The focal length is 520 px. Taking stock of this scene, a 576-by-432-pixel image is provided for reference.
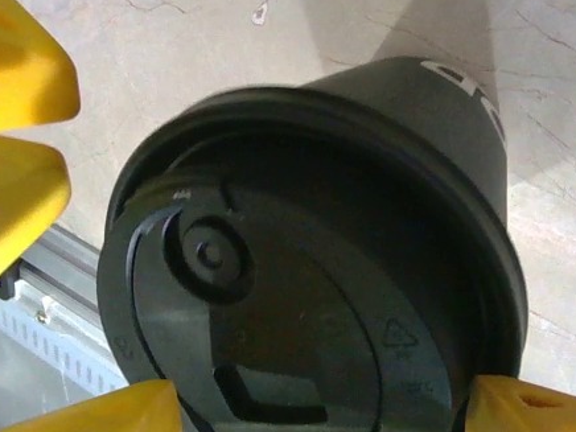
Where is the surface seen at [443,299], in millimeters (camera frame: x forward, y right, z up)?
(80, 24, -13)

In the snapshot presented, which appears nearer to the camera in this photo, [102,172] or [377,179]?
[377,179]

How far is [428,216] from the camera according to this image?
0.085 m

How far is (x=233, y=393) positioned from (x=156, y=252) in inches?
1.20

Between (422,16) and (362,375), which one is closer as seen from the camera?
(362,375)

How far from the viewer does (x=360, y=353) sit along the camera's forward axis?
0.082 meters

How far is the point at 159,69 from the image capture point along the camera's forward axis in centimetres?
23.9

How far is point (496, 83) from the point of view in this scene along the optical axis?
17.0cm

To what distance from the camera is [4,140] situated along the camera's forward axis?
7.8cm

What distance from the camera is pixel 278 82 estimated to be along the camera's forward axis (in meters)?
0.211

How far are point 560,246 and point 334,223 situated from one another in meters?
0.139

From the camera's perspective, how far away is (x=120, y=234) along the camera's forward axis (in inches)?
3.73

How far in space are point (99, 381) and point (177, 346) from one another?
317 mm

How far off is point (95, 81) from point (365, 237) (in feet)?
0.739

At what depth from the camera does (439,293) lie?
80mm

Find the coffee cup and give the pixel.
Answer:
[426,124]

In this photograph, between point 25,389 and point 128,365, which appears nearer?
point 128,365

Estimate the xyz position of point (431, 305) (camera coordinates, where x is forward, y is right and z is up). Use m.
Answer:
(0.077, 0.022, -0.014)
